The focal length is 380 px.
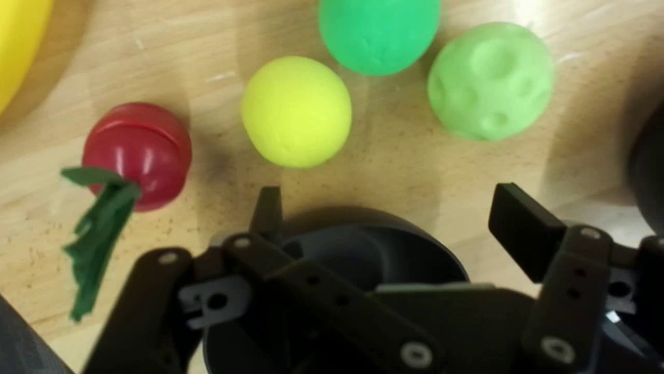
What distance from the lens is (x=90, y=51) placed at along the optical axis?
0.204m

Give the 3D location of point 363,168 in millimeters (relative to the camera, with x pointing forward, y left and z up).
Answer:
(262, -21, 14)

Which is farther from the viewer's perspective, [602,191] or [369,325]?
[602,191]

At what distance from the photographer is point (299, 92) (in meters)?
0.183

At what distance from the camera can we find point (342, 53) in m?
0.188

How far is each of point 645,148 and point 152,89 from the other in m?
0.333

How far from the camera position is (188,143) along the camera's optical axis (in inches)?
8.41

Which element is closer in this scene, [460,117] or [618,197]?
[460,117]

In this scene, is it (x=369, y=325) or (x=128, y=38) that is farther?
(x=128, y=38)

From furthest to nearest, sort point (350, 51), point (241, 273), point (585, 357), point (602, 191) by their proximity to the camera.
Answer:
point (602, 191), point (350, 51), point (241, 273), point (585, 357)

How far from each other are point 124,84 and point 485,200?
25.5cm

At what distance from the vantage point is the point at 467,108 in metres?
0.200

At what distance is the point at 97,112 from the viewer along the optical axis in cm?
21.7

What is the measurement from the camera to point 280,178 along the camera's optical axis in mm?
255

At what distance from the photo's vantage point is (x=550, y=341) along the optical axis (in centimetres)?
7.0

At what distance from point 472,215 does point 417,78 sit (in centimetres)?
11.9

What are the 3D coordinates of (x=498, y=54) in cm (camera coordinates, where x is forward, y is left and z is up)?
(18.9, -8.2, 6.7)

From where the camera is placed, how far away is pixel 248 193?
0.835 ft

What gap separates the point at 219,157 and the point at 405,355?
20.0 cm

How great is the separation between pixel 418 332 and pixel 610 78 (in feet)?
0.929

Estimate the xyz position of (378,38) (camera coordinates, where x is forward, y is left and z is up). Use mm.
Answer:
(174, -21, 69)

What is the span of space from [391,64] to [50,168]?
0.676ft

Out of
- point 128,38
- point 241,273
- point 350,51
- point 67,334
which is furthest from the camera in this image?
point 67,334
